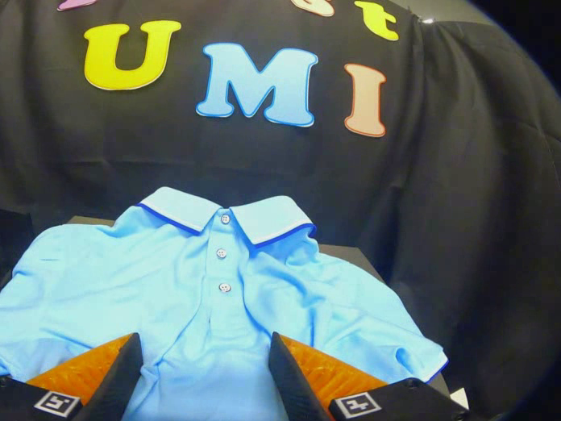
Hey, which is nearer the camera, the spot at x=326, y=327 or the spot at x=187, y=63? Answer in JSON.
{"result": "spot at x=326, y=327"}
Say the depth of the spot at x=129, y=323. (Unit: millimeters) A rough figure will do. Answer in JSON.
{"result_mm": 120}
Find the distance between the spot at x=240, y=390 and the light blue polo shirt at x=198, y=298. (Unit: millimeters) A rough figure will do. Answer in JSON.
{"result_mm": 75}
